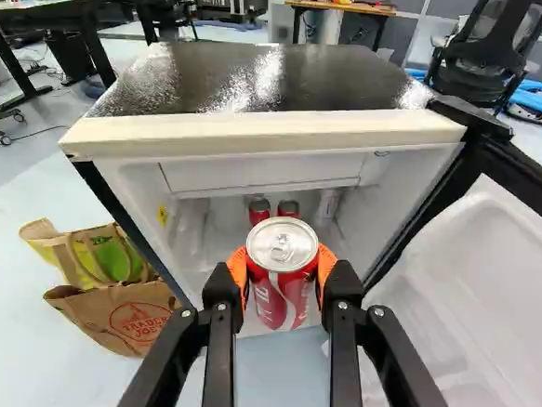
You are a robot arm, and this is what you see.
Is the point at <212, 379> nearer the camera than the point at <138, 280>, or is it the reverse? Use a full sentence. The point at <212, 379> and the point at <138, 280> differ in depth, and the closer of them is the point at <212, 379>.
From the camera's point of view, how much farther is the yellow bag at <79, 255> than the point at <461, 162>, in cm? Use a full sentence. How much farther the yellow bag at <79, 255> is than the point at <461, 162> from the camera: 54.8 centimeters.
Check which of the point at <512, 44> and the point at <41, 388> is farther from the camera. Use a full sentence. Of the point at <512, 44> and the point at <41, 388>, the camera is farther from the point at <512, 44>.
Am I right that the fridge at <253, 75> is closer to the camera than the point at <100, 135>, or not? No
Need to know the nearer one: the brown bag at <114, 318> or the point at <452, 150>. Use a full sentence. Of the two, the brown bag at <114, 318> and the point at <452, 150>, the one nearest the camera is the point at <452, 150>.
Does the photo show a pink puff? No
